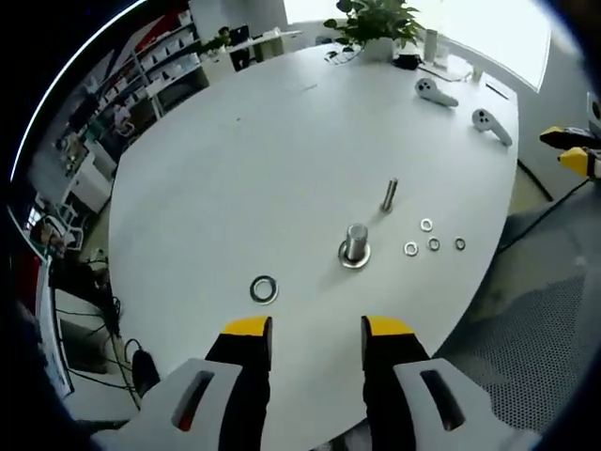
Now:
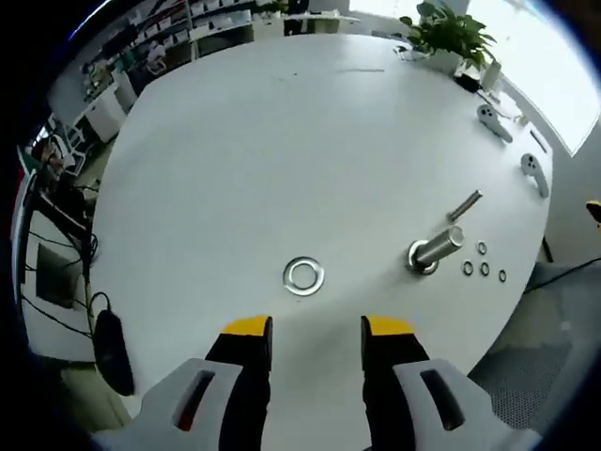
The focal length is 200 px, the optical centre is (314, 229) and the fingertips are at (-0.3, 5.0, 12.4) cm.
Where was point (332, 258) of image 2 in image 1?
[282, 272]
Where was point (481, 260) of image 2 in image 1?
[427, 238]
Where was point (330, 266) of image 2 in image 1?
[281, 277]
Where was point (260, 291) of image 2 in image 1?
[237, 307]
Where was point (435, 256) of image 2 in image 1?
[353, 251]
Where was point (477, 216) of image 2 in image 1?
[418, 196]
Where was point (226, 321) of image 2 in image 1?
[225, 323]
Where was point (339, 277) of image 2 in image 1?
[290, 285]
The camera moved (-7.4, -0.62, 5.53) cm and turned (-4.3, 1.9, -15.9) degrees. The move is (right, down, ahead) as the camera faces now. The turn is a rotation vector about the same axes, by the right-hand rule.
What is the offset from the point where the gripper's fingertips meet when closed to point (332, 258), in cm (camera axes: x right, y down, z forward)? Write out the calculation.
Match in image 1: (282, 272)
Lens distortion: small
With the camera's turn undone = (282, 272) rotated by (4.3, -1.9, 15.9) degrees = (267, 246)
Disparity in x = 267 - 332 = -65 px
Pixels from centre = 267 - 314 = -47 px
Depth = (focal length × move right - pixels from centre × move ahead) / disparity = (200 × (-7.4) - (-47) × 5.53) / (-65) = (-1480 - (-259.91)) / (-65) = -1220.09 / (-65) = 18.8 cm
Right of the camera = (x - centre x) × depth / focal length = (332 - 314) × 18.8 / 200 = 1.7 cm
Down from the camera = (y - centre y) × depth / focal length = (258 - 229) × 18.8 / 200 = 2.7 cm
Offset = (right, down, depth) - fingertips = (1.7, 2.7, 18.8) - (-0.3, 5.0, 12.4) = (2.0, -2.3, 6.4) cm
Is that point where the fingertips would close? no
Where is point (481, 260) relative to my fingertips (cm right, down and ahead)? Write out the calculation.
Match in image 1: (427, 238)
Lens distortion: too large to triangulate
Depth ≈ 18.3 cm
Right of the camera ≈ 21.1 cm
Down from the camera ≈ 3.9 cm
Offset = (right, down, depth) - fingertips = (21.1, 3.9, 18.3) - (-0.3, 5.0, 12.4) = (21.4, -1.1, 5.9) cm
Is that point where the fingertips would close? no
